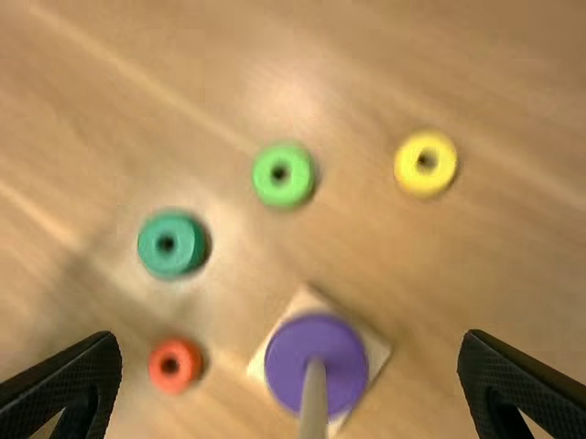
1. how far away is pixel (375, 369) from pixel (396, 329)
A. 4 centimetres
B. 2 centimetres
A
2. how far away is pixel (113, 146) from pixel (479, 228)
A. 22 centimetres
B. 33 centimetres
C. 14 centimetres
B
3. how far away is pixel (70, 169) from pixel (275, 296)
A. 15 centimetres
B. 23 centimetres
B
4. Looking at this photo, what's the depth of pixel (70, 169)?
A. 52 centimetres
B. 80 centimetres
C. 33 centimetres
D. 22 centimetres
C
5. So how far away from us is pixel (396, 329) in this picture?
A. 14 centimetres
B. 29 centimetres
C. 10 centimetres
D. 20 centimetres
B
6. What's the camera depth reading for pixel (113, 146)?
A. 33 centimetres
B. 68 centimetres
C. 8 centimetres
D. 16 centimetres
A
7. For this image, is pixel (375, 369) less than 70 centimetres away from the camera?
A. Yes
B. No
A
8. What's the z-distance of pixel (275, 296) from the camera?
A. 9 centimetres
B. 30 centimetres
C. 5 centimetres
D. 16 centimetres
B
